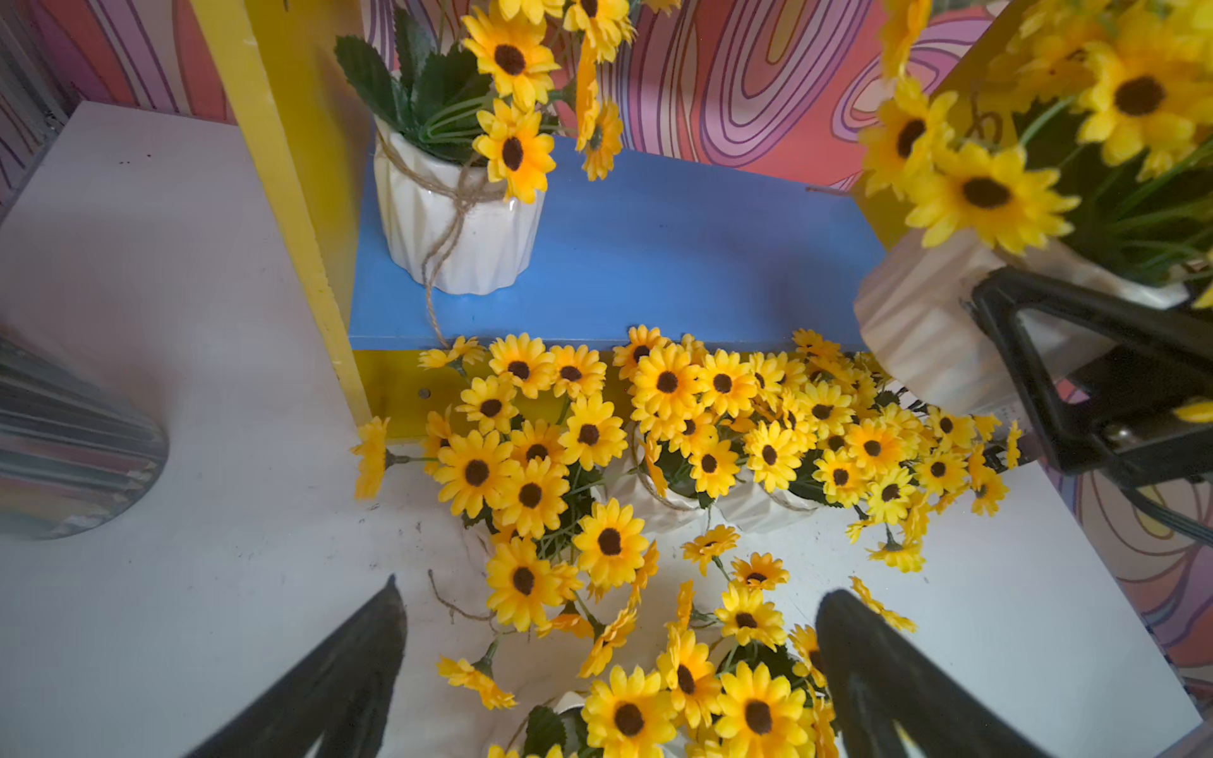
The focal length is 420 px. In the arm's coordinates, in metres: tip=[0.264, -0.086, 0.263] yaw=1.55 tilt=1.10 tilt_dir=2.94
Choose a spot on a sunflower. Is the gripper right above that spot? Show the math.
Sunflower: pixel (477, 469)
Where the gripper would land: (490, 661)
Gap right in the image ~ -0.032 m
Gap up in the image ~ 0.064 m
Image right, in the arm's axes = (cos(yaw), sin(yaw)) = (cos(1.55), sin(1.55)) = (0.021, 1.000)
Image up, in the arm's axes = (-sin(yaw), cos(yaw)) = (-1.000, 0.021)
Move = gap right * image right + gap up * image up = -0.032 * (0.021, 1.000) + 0.064 * (-1.000, 0.021) = (-0.065, -0.031) m
Goal = tip + move = (0.264, -0.086) + (-0.065, -0.031) = (0.199, -0.117) m
Distance to move = sqrt((-0.065)**2 + (-0.031)**2) = 0.072 m
Lined up (within 0.02 m)? 0.072 >= 0.02, so no
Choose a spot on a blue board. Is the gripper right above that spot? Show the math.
Blue board: pixel (730, 256)
Where the gripper would land: (490, 661)
Gap right in the image ~ 0.141 m
Gap up in the image ~ 0.265 m
Image right, in the arm's axes = (cos(yaw), sin(yaw)) = (cos(1.55), sin(1.55)) = (0.021, 1.000)
Image up, in the arm's axes = (-sin(yaw), cos(yaw)) = (-1.000, 0.021)
Move = gap right * image right + gap up * image up = 0.141 * (0.021, 1.000) + 0.265 * (-1.000, 0.021) = (-0.262, 0.147) m
Goal = tip + move = (0.264, -0.086) + (-0.262, 0.147) = (0.002, 0.061) m
Distance to move = sqrt((-0.262)**2 + 0.147**2) = 0.300 m
Lined up (within 0.02 m)? 0.300 >= 0.02, so no
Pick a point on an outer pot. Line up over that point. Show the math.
Outer pot: pixel (490, 256)
Where the gripper would land: (490, 661)
Gap right in the image ~ -0.046 m
Gap up in the image ~ 0.172 m
Image right, in the arm's axes = (cos(yaw), sin(yaw)) = (cos(1.55), sin(1.55)) = (0.021, 1.000)
Image up, in the arm's axes = (-sin(yaw), cos(yaw)) = (-1.000, 0.021)
Move = gap right * image right + gap up * image up = -0.046 * (0.021, 1.000) + 0.172 * (-1.000, 0.021) = (-0.173, -0.042) m
Goal = tip + move = (0.264, -0.086) + (-0.173, -0.042) = (0.091, -0.128) m
Distance to move = sqrt((-0.173)**2 + (-0.042)**2) = 0.178 m
Lined up already (within 0.02 m)? 0.178 >= 0.02, so no
